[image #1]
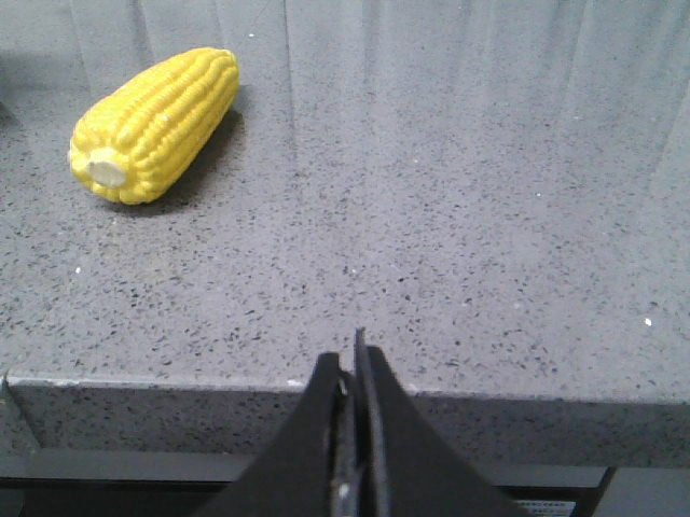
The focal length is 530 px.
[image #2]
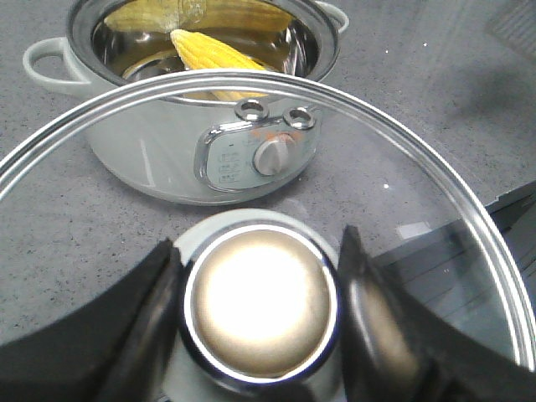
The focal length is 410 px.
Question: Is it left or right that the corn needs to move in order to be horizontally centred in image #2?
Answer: right

